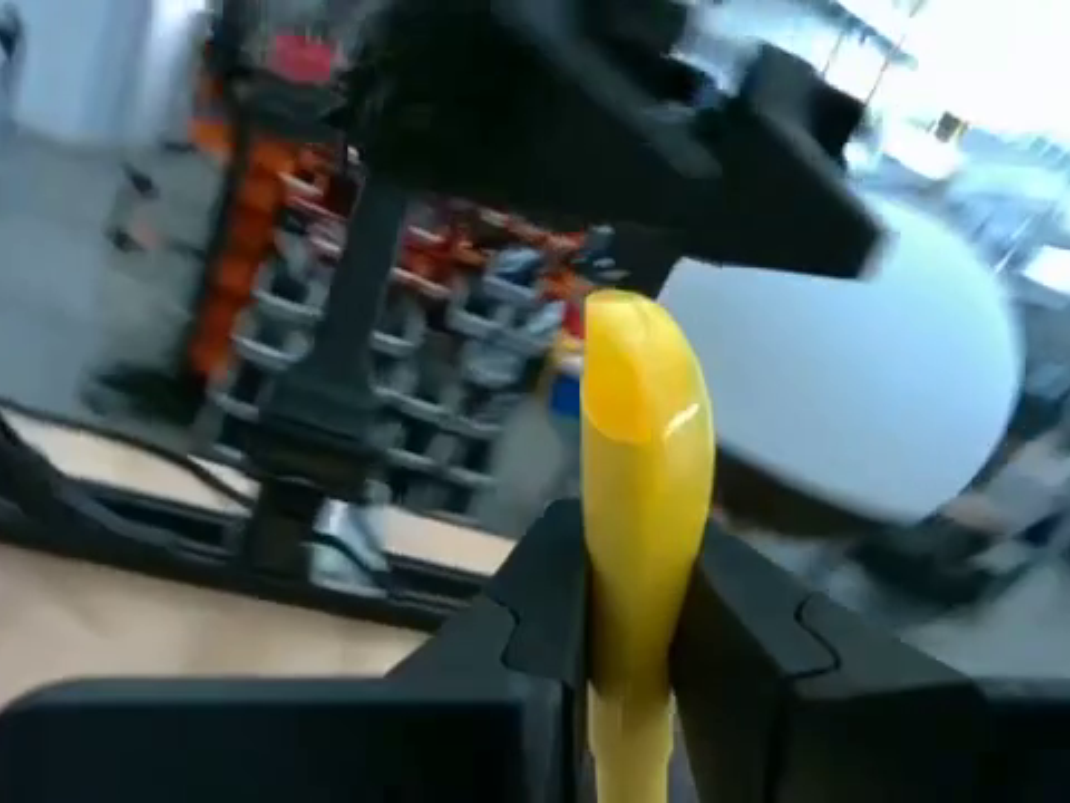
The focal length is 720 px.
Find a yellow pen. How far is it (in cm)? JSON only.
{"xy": [634, 424], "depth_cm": 7.7}
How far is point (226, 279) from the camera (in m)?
2.216
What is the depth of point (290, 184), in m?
2.043
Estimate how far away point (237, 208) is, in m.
2.152
